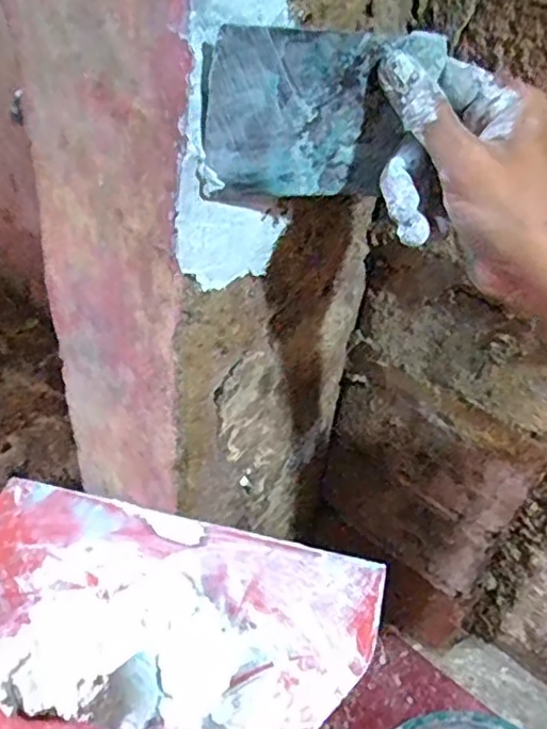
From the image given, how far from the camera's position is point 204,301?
35.6 cm

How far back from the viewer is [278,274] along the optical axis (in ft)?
1.29

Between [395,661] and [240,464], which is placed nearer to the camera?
[240,464]

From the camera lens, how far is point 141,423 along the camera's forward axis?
447 millimetres

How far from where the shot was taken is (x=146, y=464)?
18.57 inches

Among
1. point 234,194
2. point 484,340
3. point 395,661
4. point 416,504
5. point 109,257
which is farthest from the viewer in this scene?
point 395,661

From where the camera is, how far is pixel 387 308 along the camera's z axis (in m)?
0.49

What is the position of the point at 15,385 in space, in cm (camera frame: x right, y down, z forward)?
(-38.4, 3.1, 96.8)

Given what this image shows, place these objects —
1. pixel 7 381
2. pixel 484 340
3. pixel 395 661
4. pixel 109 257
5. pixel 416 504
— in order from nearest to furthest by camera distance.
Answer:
pixel 109 257, pixel 484 340, pixel 416 504, pixel 395 661, pixel 7 381

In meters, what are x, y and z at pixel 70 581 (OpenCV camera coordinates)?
(-0.104, 0.111, 0.332)

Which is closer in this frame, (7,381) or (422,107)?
(422,107)

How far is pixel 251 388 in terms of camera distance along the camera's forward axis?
1.469ft

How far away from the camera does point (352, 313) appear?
0.51m

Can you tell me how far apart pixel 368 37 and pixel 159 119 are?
0.10m

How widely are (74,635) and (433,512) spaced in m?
0.36

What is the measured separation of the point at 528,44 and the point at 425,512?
377 mm

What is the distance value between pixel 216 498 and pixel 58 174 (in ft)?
0.87

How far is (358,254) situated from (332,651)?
10.32 inches

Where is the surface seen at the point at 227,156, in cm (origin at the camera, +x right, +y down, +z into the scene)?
(-2.1, -9.5, 29.8)

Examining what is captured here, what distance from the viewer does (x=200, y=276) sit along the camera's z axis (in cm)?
34.4

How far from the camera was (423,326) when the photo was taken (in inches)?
18.95

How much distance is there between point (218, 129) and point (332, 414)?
0.34 m
